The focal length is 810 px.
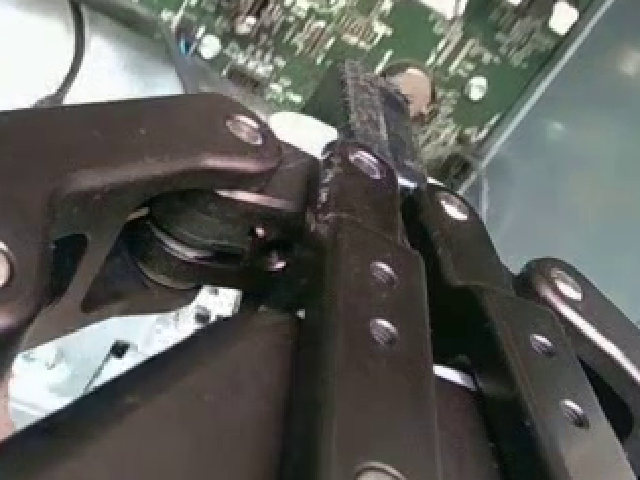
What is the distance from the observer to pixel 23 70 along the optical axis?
0.306 m

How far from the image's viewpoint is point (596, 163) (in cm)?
25.8

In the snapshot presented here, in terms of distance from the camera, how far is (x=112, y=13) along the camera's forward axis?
282 millimetres

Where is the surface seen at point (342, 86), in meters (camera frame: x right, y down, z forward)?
(0.004, -0.030, 0.155)

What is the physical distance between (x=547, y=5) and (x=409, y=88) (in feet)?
0.191

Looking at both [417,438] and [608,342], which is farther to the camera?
[608,342]

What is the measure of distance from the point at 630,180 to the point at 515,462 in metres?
0.177

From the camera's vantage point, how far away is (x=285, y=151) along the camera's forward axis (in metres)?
0.124

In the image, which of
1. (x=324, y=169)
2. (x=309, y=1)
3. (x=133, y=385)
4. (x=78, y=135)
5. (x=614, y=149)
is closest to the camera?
(x=133, y=385)

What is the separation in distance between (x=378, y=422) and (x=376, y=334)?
0.58 inches

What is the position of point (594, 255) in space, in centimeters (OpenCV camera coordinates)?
(8.1, 0.4, 24.1)

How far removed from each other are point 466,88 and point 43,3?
0.164 meters

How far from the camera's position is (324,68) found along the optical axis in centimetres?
30.1

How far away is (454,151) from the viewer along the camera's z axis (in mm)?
324

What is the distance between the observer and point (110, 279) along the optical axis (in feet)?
0.351

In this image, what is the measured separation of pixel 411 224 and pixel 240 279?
0.100ft

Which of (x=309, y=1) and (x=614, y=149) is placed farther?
(x=309, y=1)

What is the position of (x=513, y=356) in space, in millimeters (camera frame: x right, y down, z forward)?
(22, 13, 93)

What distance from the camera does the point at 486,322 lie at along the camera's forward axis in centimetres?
9.9

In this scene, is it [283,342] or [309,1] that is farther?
[309,1]

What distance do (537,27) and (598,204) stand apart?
0.085 metres

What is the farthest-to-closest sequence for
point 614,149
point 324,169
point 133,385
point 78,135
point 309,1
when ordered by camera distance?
point 309,1, point 614,149, point 324,169, point 78,135, point 133,385

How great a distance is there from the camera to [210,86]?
1.005 feet
